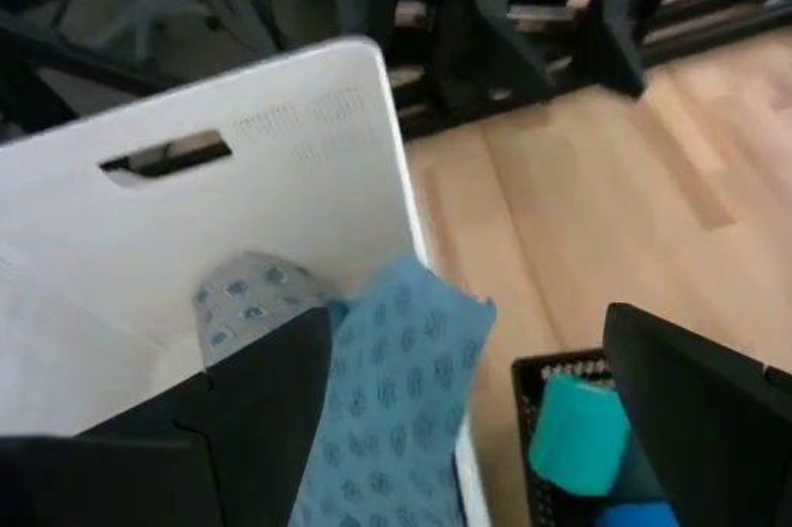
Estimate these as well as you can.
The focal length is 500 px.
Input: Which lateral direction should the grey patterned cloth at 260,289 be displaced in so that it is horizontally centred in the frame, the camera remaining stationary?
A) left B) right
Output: B
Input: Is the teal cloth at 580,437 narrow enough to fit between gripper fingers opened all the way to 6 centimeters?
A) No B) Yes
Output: B
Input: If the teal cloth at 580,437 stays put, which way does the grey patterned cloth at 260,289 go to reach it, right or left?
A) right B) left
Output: A
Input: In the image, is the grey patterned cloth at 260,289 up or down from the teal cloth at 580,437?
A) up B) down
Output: A
